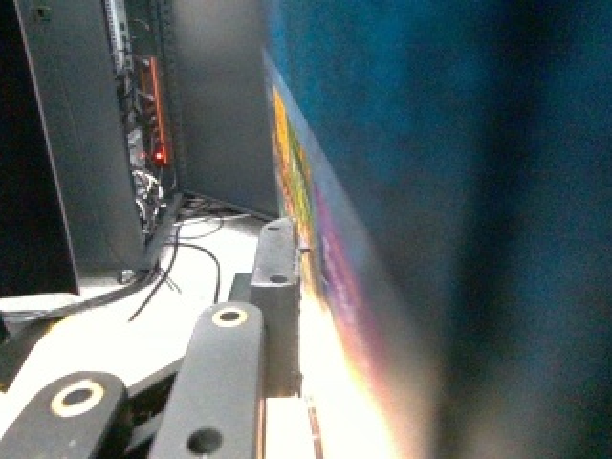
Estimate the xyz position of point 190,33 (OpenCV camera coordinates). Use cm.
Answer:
(-43.5, -73.5, 153.6)

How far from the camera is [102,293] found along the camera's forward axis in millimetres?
1421

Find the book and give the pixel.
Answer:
[459,192]

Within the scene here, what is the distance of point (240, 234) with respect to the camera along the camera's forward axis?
1.844 meters

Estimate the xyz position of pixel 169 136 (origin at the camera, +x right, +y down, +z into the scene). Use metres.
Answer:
(-0.591, -0.400, 1.770)

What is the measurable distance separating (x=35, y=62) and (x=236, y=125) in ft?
2.241

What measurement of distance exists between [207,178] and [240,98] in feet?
1.455

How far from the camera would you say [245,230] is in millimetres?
1877

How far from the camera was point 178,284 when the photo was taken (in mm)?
1531

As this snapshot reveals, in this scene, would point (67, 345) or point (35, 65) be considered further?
point (35, 65)

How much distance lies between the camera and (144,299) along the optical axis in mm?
1435

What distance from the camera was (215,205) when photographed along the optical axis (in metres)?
2.054

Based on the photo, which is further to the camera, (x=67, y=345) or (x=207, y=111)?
(x=207, y=111)

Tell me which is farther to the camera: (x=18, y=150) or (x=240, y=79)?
(x=240, y=79)

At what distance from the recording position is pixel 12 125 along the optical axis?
96.9 cm

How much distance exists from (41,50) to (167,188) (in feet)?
2.522

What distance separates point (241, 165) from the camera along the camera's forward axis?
167.0cm

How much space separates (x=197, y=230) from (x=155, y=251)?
0.339 metres
